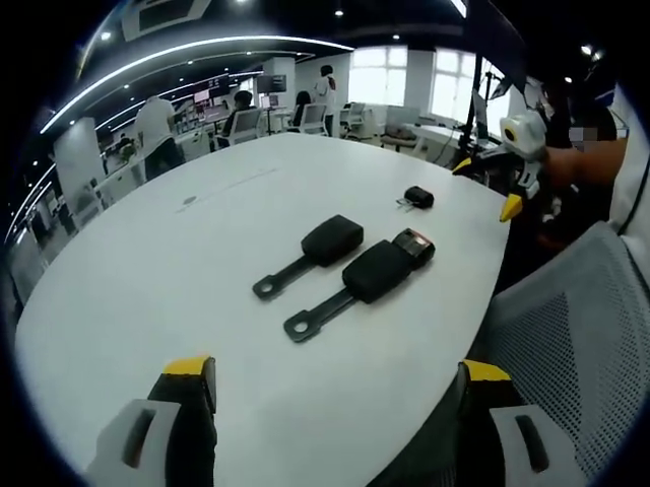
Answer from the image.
In this picture, how far from the camera is the surface at (379, 326)? (in cm) Number only.
Answer:
20.7
In this photo, does the surface at (221, 249) lie less than 70 centimeters from the point the shot was taken from? Reply YES or NO.
Answer:
YES
Depth-wise, which is further back, the surface at (221, 265) or the surface at (423, 192)?
Answer:
surface at (423, 192)
Find the depth of the surface at (434, 345). (in cm) Number only.
Answer:
18.8
Can you measure the surface at (368, 430) to the surface at (221, 249)? (in cm) Number only.
Answer:
28.9
